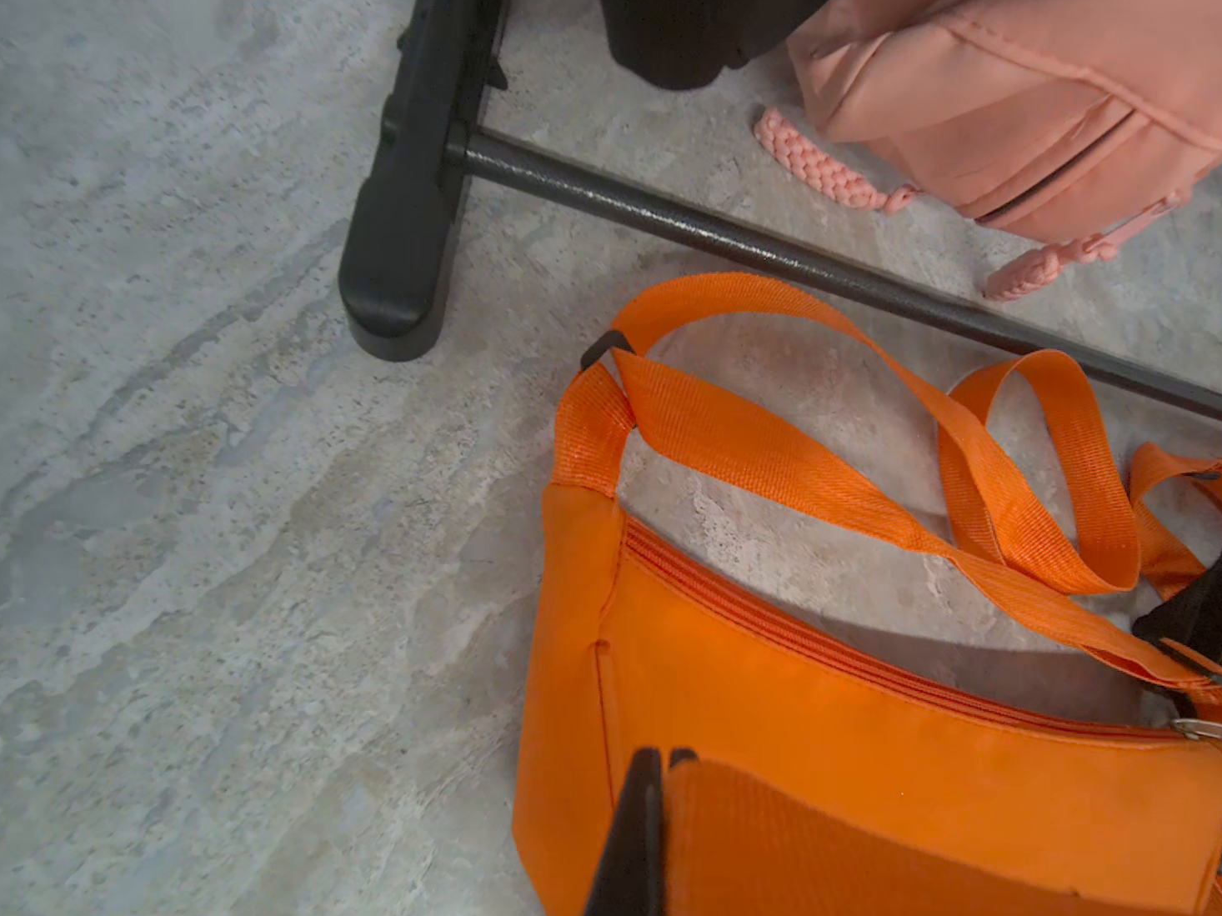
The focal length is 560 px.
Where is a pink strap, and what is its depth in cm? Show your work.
Location: (779, 137)
Edges: (754, 127), (901, 208)
Size in pixels = √((901 - 754)² + (208 - 127)²) = 168 px
Actual size ≈ 7.4 cm
Distance from the camera = focal length × actual size / size in pixels = 560 × 7.4 / 168 = 24.7 cm
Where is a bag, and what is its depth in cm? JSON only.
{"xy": [668, 661], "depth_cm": 18.0}
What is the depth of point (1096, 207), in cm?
19.2
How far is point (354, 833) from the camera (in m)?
0.161
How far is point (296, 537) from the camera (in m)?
0.167
